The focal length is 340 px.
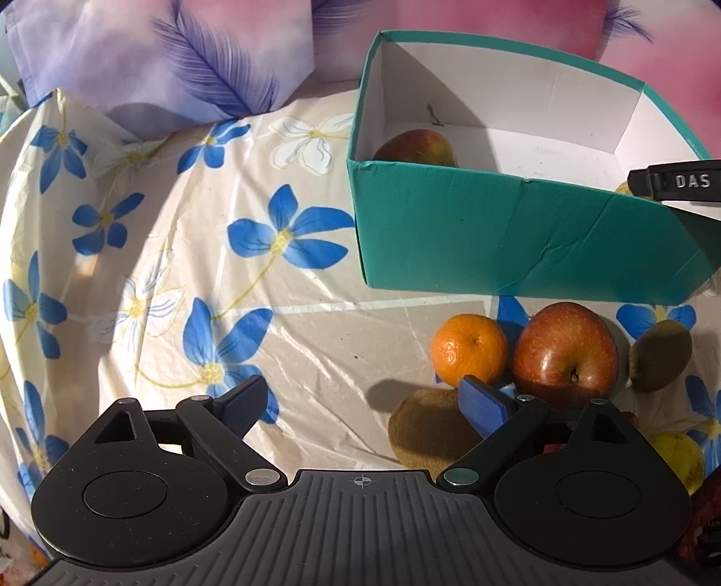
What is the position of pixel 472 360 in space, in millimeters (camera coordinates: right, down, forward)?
(58, 33, 169)

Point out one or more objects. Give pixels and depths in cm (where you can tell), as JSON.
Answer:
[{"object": "teal box", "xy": [496, 235], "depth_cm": 16.0}, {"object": "yellow-green fruit", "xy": [678, 460]}, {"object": "red apple", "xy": [566, 356], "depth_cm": 14.4}]

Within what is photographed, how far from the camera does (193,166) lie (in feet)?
1.050

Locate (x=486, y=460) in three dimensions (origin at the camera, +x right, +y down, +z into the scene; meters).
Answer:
(0.028, 0.036, 0.066)

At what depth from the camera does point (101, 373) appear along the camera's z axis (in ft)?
0.704

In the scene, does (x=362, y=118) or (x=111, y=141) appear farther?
(x=111, y=141)

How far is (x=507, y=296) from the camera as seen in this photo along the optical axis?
218 mm

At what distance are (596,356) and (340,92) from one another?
15.28 inches

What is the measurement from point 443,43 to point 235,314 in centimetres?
28.8

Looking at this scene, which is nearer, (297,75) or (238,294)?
(238,294)

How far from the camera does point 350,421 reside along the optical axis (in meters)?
0.190

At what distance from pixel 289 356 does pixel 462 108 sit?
0.930ft

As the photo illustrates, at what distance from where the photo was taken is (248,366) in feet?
0.691

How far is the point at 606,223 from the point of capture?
0.135 metres

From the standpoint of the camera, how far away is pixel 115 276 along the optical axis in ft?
0.854

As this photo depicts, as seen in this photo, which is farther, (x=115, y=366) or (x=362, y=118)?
(x=115, y=366)

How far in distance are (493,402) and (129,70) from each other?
471 millimetres

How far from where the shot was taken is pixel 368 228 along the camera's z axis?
171mm
